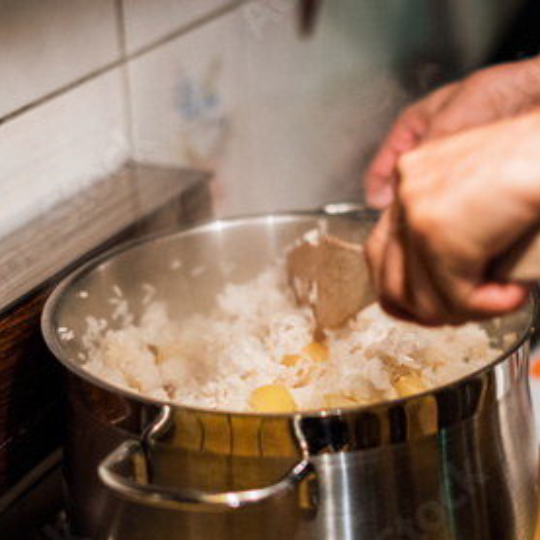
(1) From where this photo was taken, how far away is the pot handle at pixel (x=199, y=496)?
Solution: 70.7 cm
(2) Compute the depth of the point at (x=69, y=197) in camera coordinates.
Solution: 95.6 cm
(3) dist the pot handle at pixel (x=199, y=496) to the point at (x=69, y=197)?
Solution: 30.8 cm
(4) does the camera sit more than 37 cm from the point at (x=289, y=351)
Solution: Yes
